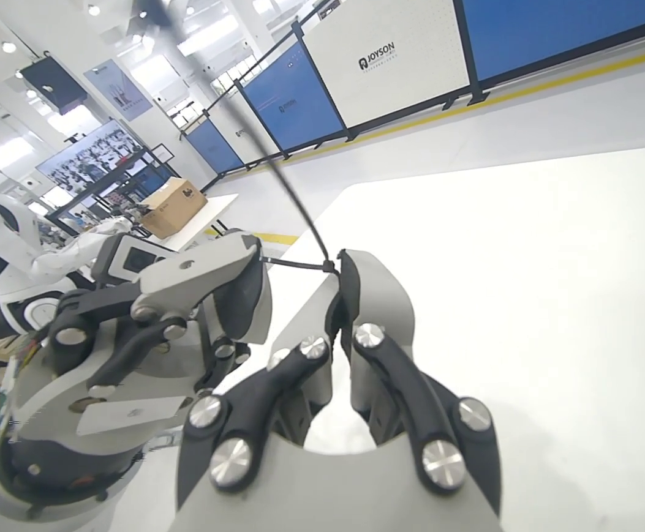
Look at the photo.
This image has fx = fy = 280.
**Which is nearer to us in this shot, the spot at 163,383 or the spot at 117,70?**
The spot at 163,383 is closer to the camera.

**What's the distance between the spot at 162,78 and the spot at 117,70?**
Roughly 0.98 metres in a straight line.

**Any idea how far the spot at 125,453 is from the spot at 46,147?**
My estimate is 5.33 metres.

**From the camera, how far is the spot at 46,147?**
The spot at 46,147 sits about 4.01 metres away.

